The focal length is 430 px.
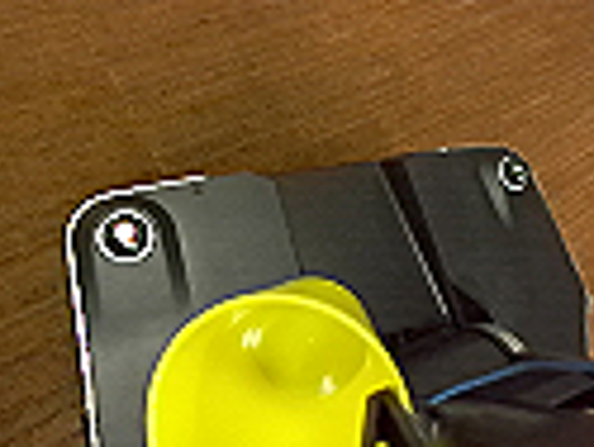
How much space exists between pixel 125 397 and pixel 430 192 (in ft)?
1.429

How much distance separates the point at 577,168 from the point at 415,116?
1.685ft

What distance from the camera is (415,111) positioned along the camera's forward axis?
98.8cm

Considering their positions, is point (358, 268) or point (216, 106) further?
point (216, 106)

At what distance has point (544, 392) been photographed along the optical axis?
29.9cm

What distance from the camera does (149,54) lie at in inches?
32.23

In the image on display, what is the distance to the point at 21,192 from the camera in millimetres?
709

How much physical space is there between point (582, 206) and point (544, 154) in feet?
0.574

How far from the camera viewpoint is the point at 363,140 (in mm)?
926

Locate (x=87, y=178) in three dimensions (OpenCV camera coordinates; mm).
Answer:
(-347, -75, 741)

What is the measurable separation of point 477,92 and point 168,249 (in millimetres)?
908

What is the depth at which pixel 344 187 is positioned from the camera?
1.981 feet

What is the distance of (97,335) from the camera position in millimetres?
423

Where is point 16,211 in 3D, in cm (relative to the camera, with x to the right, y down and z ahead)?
(-43.6, -1.9, 70.0)

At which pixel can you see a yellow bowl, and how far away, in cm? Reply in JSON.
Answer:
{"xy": [273, 368], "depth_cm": 18.9}

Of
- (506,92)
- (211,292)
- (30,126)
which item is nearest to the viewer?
(211,292)

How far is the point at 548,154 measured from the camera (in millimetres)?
1100

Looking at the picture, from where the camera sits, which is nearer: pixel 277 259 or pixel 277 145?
pixel 277 259
